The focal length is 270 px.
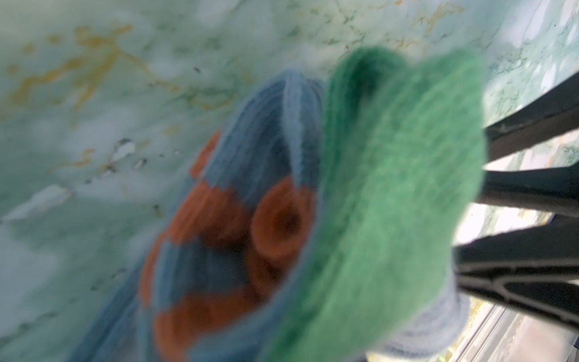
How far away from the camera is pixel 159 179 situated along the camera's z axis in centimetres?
7.2

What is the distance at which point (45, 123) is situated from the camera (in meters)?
0.06

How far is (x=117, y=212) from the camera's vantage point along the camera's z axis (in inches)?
2.78

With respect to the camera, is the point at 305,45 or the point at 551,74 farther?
the point at 551,74

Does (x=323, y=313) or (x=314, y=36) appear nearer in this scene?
(x=323, y=313)

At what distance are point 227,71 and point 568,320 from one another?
105 millimetres

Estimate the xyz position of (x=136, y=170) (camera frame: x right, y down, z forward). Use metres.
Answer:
(-0.036, -0.003, 0.069)

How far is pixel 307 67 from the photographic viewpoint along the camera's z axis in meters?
0.08

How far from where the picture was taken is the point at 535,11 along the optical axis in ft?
0.41

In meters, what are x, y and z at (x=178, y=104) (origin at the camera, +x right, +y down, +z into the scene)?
(-0.027, -0.018, 0.067)

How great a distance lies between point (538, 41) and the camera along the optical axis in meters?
0.14

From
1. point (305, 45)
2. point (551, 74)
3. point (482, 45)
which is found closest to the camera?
point (305, 45)

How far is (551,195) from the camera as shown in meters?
0.08

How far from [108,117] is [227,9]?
36 mm

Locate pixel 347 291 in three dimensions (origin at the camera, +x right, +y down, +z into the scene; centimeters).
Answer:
(1.2, 2.0, 5.4)

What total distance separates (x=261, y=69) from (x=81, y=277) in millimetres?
64

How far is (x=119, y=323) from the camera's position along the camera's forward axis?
0.08 meters

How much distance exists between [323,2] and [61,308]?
0.10m

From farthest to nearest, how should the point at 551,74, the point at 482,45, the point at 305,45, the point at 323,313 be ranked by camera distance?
the point at 551,74 → the point at 482,45 → the point at 305,45 → the point at 323,313

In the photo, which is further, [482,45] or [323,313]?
[482,45]

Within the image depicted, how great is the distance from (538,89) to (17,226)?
24.6cm

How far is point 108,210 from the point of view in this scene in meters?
0.07

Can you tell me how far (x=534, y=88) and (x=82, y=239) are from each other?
23.1cm
